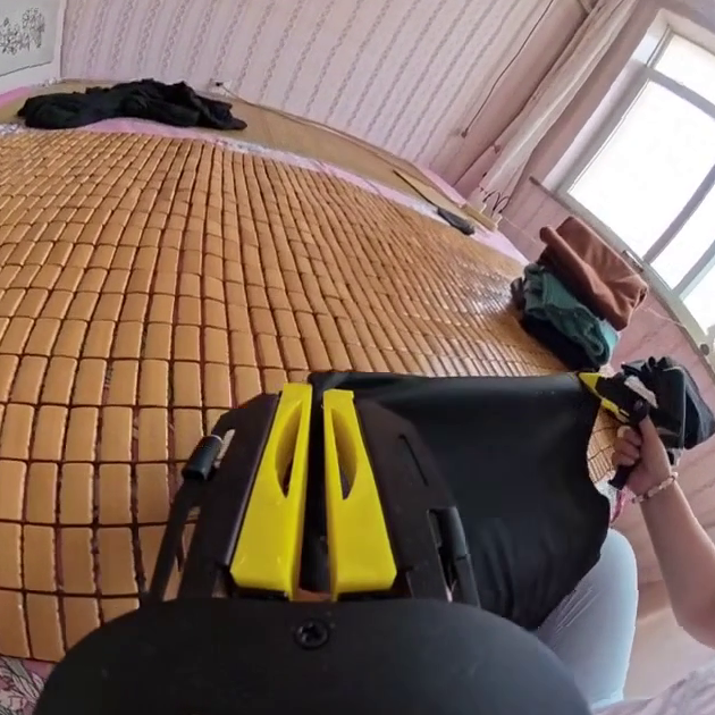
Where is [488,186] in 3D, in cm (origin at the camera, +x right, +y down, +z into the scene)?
(90.3, -115.9, 192.2)

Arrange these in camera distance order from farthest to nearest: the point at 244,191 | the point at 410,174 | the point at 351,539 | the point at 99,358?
the point at 410,174 → the point at 244,191 → the point at 99,358 → the point at 351,539

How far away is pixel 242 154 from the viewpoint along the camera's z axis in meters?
0.656

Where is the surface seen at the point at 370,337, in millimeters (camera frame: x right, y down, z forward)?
(16, -24, 385)

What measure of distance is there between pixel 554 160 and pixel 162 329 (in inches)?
98.05

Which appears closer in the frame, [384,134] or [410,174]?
[410,174]

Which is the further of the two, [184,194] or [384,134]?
[384,134]

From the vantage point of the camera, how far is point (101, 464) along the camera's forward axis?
0.154 meters

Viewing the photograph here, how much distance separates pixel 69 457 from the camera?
5.67 inches

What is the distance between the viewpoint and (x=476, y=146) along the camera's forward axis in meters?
1.945

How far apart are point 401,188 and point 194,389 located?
3.714ft

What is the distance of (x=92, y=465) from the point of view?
0.491 feet

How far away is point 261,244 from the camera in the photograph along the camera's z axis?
41.0 centimetres

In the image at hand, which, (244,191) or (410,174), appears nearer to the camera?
(244,191)

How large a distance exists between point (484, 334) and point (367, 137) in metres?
1.757

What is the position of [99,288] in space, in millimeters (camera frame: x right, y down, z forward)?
(-240, -70, 235)

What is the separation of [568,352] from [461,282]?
12.57 inches

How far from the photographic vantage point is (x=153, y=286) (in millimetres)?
268

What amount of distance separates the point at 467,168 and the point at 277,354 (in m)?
2.434

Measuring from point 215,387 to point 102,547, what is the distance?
14.2 cm

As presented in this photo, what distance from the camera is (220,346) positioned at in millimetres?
260

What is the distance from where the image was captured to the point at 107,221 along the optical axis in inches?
11.67

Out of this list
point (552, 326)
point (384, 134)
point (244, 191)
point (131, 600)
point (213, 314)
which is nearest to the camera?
point (131, 600)
